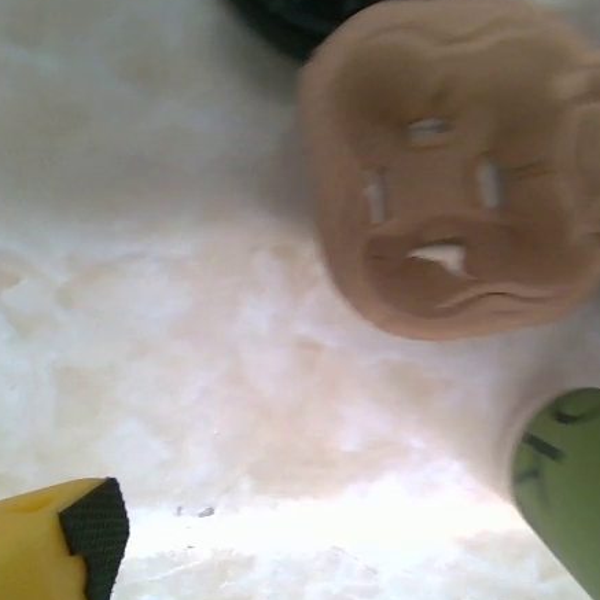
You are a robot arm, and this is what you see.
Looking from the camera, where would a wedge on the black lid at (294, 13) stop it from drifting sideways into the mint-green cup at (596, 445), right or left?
right
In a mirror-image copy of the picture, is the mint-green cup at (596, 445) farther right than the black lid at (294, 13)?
no
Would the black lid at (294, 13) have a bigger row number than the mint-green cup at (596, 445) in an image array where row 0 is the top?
no
